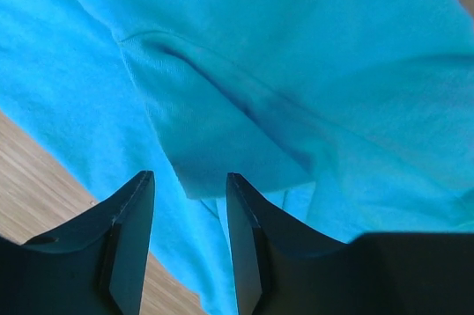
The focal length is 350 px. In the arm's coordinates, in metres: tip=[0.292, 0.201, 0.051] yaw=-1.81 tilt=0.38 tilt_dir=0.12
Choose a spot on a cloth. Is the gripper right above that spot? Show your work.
Cloth: at (297, 59)
Spot straight below the gripper: (189, 171)
Error right in the image ≈ 0.042 m
Error up in the image ≈ 0.048 m
Image right, in the arm's axes = (cos(yaw), sin(yaw)) = (cos(-1.81), sin(-1.81)) = (-0.237, -0.972)
Image up, in the arm's axes = (-sin(yaw), cos(yaw)) = (0.972, -0.237)
Move = error right · image right + error up · image up = 0.042 · (-0.237, -0.972) + 0.048 · (0.972, -0.237) = (0.037, -0.052) m
Goal = tip + move = (0.292, 0.201) + (0.037, -0.052) = (0.329, 0.149) m
Distance to move = √(0.037² + (-0.052)²) = 0.064 m
Lined up (within 0.02 m)? 0.064 ≥ 0.02, so no
